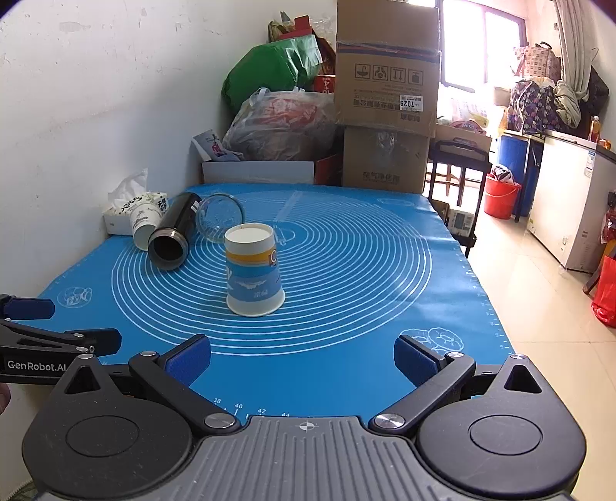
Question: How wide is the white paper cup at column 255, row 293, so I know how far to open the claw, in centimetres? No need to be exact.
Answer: Something like 6 cm.

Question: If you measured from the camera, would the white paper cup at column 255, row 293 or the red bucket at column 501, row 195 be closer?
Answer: The white paper cup is closer to the camera.

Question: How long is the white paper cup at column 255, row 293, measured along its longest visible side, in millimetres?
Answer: That's around 100 mm.

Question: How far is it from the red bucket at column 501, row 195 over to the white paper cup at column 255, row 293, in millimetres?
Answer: I get 2279 mm.

